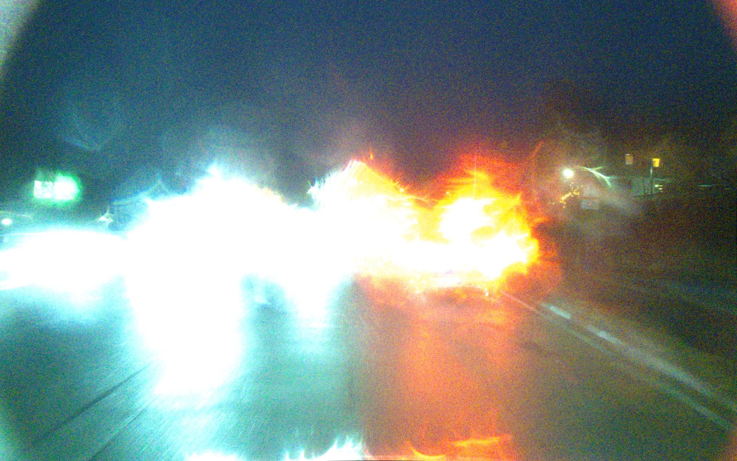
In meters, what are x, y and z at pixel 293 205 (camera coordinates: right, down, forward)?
(-9.48, -2.39, 72.74)

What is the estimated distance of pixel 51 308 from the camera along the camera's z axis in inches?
440

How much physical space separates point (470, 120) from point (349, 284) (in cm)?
1676

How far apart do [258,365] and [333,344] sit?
4.74ft

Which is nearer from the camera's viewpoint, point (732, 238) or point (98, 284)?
point (98, 284)

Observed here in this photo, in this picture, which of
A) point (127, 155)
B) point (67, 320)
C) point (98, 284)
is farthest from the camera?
point (127, 155)

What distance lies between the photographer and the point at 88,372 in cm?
652

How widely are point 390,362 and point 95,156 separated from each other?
4161 cm

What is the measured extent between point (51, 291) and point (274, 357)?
8.84m

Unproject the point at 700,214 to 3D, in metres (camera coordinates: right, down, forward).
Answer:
(14.63, -0.50, 27.80)

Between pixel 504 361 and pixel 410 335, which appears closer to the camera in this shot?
pixel 504 361

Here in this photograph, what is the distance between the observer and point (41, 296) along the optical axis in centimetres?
1250

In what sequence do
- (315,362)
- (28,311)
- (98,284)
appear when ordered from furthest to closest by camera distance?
(98,284), (28,311), (315,362)

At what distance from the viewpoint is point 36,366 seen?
22.2ft

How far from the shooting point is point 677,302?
13482 millimetres

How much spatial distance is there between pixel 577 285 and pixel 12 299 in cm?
1368

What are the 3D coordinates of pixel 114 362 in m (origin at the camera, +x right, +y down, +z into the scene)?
(-2.96, 1.47, 7.06)

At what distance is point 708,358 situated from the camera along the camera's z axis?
7.01 m

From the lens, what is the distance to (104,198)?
6854 cm

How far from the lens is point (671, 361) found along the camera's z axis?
7.09 meters

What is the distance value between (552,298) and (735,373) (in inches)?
237

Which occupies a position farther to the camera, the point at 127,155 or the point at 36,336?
the point at 127,155

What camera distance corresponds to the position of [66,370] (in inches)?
261
